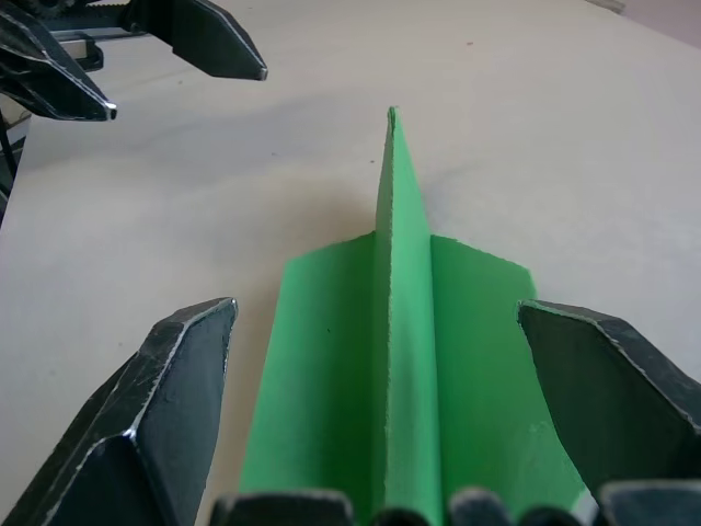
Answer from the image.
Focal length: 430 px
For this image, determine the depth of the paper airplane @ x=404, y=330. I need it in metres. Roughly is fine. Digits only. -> 0.12
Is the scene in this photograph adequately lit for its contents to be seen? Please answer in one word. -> Yes
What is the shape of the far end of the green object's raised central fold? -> A narrow, tapering point
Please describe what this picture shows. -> The picture shows a green folded paper airplane on a pale surface between the dark jaws of a gripper, with another pair of dark gripper jaws visible at the upper left.
